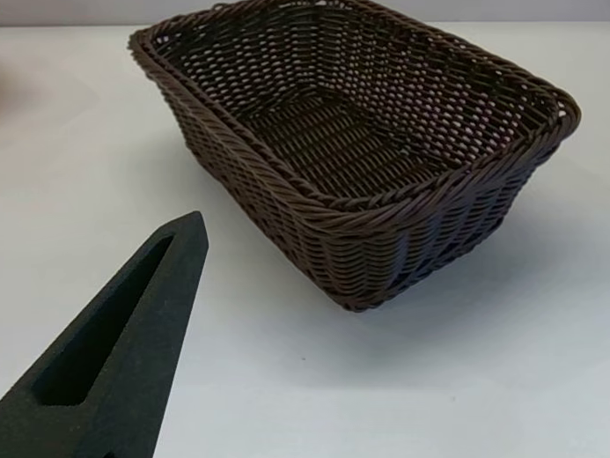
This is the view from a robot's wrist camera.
Distance of the spot at pixel (295, 364) from the lens?
A: 62 centimetres
B: 15 centimetres
C: 30 centimetres
D: 125 centimetres
C
Does the spot at pixel (232, 33) sit beyond the 92 centimetres mark from the camera?
A: Yes
B: No
B
What depth would a depth sensor at the camera report for the spot at pixel (217, 428)?
A: 28 centimetres
B: 128 centimetres
C: 60 centimetres
A
i need the depth for the spot at pixel (366, 348)
A: 48 centimetres
B: 75 centimetres
C: 19 centimetres
D: 31 centimetres
D
Can you estimate how far the spot at pixel (295, 364) is from the spot at pixel (232, 33)?
A: 28 centimetres
B: 62 centimetres
C: 92 centimetres
D: 42 centimetres
A
